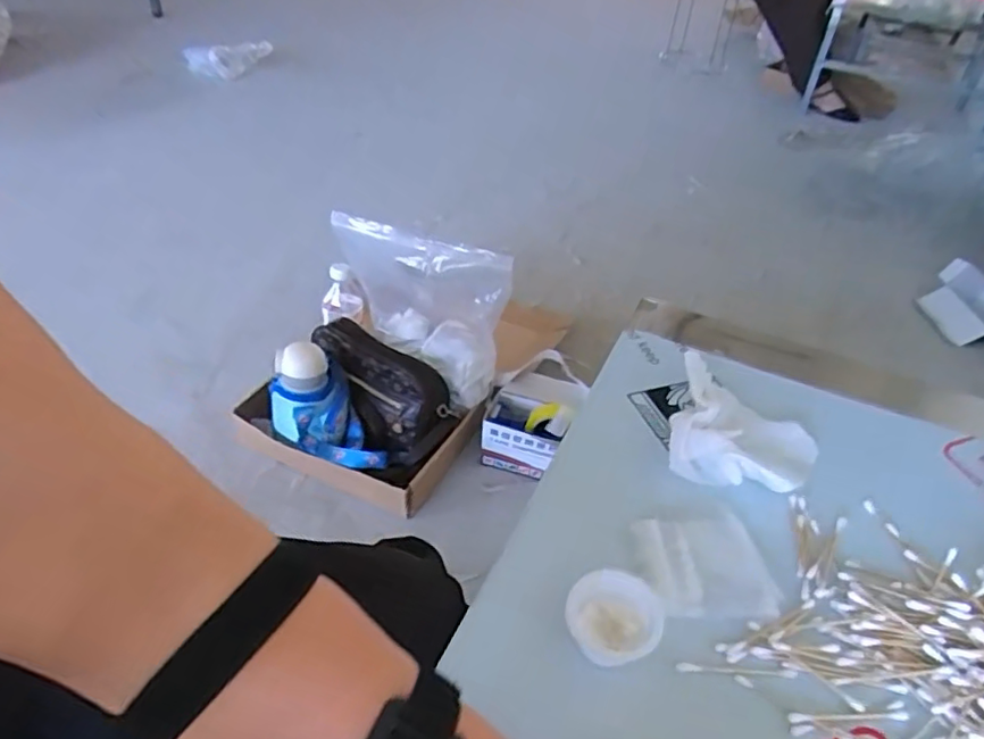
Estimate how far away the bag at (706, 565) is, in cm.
42.5
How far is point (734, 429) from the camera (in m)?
0.51
